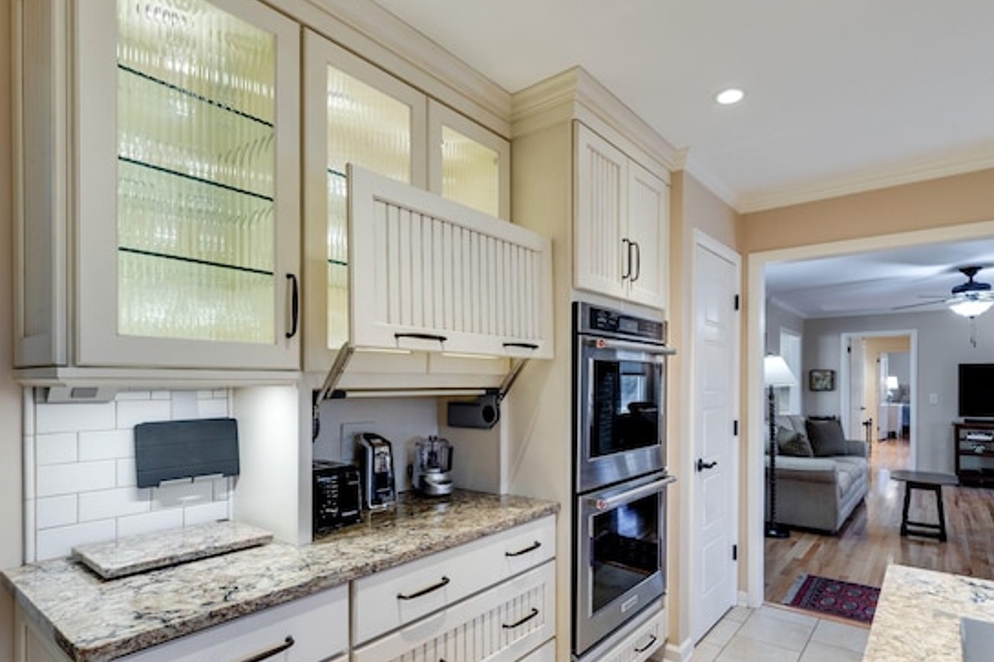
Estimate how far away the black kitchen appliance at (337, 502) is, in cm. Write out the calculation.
Opposite edges: (325, 460), (325, 533)
True size ≈ 22.0 cm
Size in pixels = 533 − 460 = 73 px
Focal length ≈ 560 px
Depth = focal length × true size / size in pixels = 560 × 22.0 / 73 = 168.8 cm
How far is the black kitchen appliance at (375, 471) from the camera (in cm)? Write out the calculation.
Opposite edges: (371, 432), (378, 509)
True size ≈ 27.1 cm
Size in pixels = √((378 − 371)² + (509 − 432)²) = 77 px
Depth = focal length × true size / size in pixels = 560 × 27.1 / 77 = 197.1 cm
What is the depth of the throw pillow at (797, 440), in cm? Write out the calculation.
Opposite edges: (777, 444), (810, 444)
True size ≈ 33.1 cm
Size in pixels = 810 − 777 = 33 px
Depth = focal length × true size / size in pixels = 560 × 33.1 / 33 = 561.7 cm
